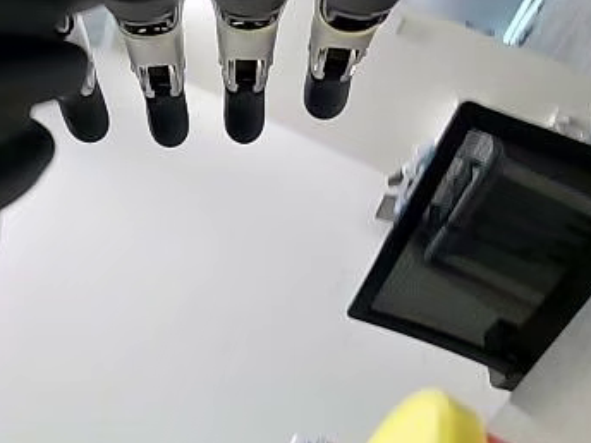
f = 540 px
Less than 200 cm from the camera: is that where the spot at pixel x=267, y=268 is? Yes.
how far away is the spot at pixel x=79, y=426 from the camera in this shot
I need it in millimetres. 904 mm.
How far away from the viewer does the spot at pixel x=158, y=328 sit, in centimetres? 107.2 cm.
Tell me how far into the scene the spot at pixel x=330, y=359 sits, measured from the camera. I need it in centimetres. 117.8 cm.
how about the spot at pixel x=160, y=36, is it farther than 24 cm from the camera No.
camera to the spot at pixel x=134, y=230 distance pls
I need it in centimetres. 119.8 cm.
